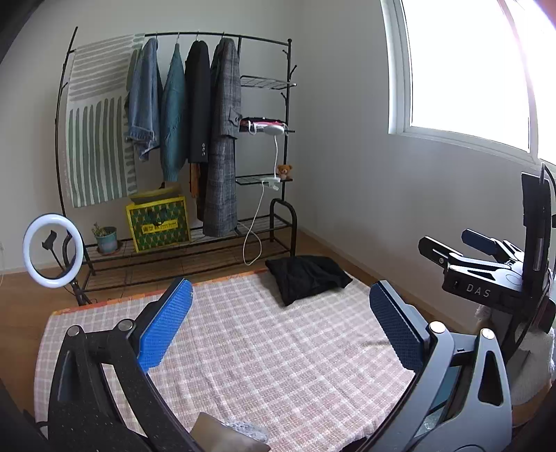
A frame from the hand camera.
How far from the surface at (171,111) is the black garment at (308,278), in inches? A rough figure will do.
33
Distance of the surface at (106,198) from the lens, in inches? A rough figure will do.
33
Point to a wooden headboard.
can't see any wooden headboard
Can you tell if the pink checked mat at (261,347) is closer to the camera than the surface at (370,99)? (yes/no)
yes
